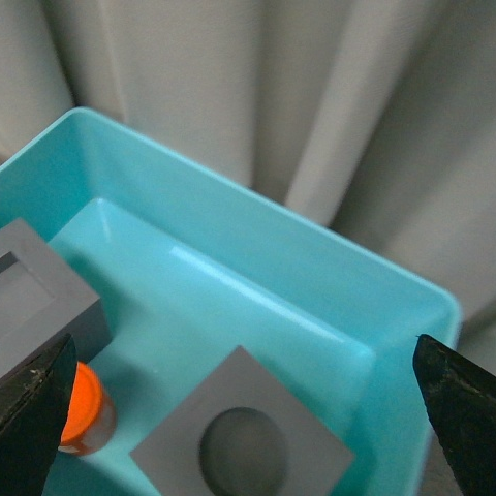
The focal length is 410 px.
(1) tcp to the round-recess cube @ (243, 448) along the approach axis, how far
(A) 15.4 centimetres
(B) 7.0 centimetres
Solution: B
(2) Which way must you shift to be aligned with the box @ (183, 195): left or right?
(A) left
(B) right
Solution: A
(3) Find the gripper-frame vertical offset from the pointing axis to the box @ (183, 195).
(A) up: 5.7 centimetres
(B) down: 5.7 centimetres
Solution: B
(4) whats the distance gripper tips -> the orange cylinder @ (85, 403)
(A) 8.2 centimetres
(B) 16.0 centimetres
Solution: B
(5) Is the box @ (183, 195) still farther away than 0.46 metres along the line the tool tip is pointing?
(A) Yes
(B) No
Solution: B
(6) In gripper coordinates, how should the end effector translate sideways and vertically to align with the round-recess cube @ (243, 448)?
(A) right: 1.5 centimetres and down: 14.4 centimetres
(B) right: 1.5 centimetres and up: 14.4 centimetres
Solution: A
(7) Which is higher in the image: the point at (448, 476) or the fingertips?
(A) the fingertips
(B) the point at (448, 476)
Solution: A
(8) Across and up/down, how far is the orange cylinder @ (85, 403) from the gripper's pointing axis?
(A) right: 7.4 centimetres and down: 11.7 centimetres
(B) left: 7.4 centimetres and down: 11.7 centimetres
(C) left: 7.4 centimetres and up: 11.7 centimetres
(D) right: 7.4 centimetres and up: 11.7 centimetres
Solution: B
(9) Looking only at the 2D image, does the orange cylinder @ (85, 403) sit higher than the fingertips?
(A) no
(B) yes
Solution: A
